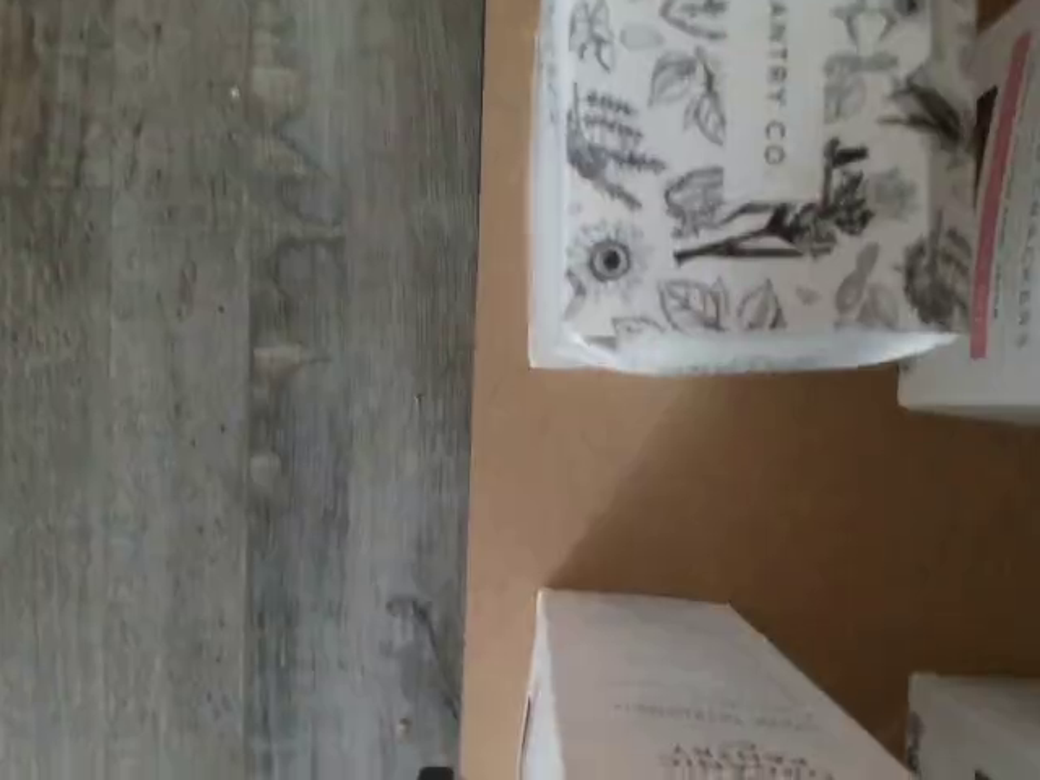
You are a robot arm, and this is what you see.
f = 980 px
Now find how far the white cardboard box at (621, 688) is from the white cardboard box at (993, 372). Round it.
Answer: 0.14 meters.
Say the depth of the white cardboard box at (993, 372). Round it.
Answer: 0.27 meters.
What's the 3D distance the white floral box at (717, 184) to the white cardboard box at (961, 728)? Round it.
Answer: 0.22 meters.
